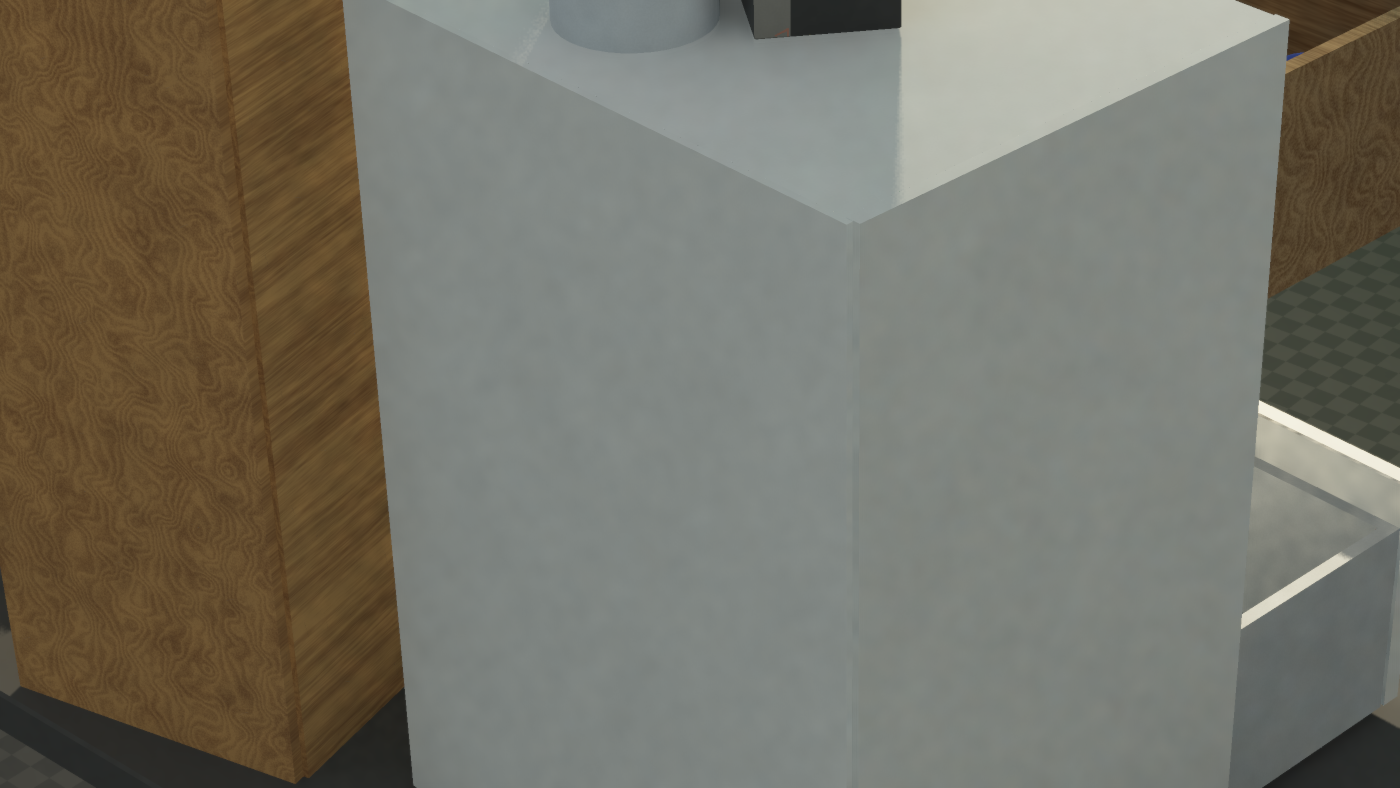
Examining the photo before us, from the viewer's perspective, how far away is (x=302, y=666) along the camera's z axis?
169.4 centimetres

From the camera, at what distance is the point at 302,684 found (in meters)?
1.70

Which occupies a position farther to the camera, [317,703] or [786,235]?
[317,703]

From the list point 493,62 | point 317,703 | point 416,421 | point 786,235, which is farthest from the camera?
point 317,703

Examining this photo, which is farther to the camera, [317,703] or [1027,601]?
[317,703]

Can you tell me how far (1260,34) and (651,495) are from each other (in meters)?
0.34

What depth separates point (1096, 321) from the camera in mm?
1397

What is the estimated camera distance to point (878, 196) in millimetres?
1281

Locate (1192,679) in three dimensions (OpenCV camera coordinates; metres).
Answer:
(0.242, 0.140, 1.571)

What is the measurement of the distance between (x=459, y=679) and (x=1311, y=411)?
1735mm

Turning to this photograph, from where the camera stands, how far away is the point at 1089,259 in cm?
137.6

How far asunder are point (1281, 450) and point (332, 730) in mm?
536

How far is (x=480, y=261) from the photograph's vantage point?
1474 mm

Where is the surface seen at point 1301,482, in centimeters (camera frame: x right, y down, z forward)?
(32.4, 4.8, 172.4)

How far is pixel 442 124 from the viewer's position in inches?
57.26

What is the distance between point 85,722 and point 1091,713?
1.924ft

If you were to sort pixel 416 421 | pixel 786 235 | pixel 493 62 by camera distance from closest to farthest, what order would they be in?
pixel 786 235, pixel 493 62, pixel 416 421

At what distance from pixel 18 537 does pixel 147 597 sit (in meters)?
0.09

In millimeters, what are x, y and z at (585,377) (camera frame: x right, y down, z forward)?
(-52, -7, 1444)

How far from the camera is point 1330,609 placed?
65.63 inches

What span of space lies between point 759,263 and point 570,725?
1.139 ft

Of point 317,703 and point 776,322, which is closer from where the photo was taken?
point 776,322

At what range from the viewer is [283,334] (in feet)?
5.25
